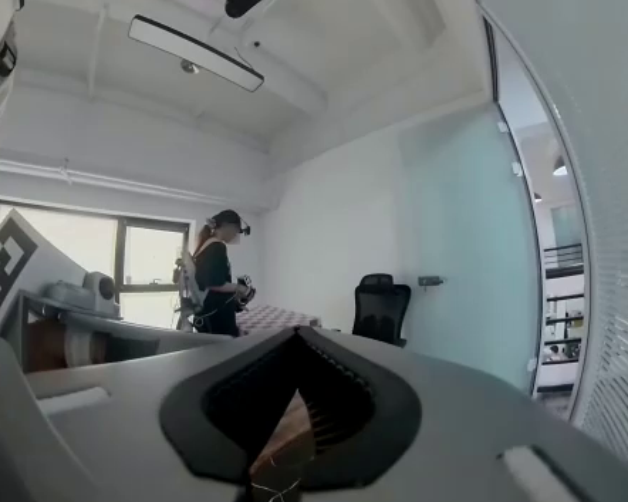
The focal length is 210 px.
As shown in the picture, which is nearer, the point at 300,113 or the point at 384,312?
the point at 384,312

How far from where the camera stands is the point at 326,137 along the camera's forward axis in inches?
100.04

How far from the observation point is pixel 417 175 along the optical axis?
1781 millimetres

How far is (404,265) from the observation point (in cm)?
188.2

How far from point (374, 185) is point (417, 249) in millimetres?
771

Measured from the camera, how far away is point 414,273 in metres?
1.818

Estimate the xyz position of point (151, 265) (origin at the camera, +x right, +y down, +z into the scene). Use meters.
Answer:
(-2.225, 0.247, 2.526)

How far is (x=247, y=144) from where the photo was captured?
10.175 ft

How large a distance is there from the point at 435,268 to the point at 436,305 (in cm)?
31.0

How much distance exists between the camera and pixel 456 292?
5.170ft

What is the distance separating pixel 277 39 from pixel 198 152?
1772 mm

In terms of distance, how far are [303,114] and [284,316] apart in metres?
2.778

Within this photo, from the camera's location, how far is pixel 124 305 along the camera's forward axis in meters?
2.234

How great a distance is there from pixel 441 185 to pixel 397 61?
5.400 ft

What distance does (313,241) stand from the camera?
8.658ft

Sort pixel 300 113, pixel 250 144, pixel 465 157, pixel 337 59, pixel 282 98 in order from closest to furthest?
pixel 465 157, pixel 337 59, pixel 282 98, pixel 300 113, pixel 250 144

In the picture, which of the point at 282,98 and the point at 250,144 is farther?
the point at 250,144

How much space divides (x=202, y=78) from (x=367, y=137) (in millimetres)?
2147

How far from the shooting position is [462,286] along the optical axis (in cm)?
155.0

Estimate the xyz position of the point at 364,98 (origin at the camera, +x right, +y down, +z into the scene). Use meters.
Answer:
(0.626, -1.801, 2.161)

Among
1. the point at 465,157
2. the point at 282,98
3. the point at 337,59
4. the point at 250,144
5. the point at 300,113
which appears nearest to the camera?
the point at 465,157

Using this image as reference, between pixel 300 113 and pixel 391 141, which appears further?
pixel 300 113

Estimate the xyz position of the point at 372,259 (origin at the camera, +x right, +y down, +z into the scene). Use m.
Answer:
(0.581, 0.089, 2.092)
